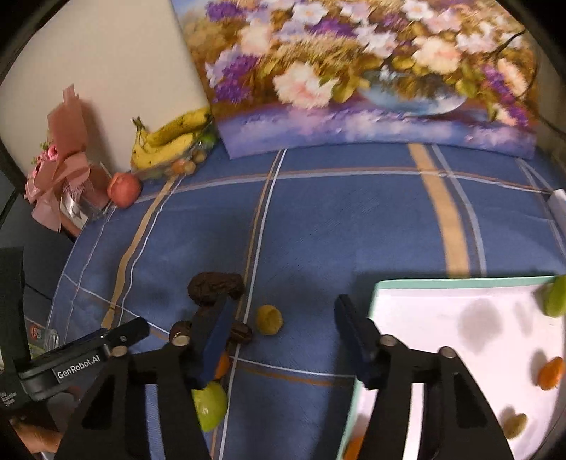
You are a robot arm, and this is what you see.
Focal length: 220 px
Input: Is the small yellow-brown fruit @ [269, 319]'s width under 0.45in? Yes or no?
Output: no
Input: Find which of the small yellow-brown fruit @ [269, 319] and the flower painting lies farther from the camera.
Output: the flower painting
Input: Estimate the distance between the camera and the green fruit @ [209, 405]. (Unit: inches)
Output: 5.1in
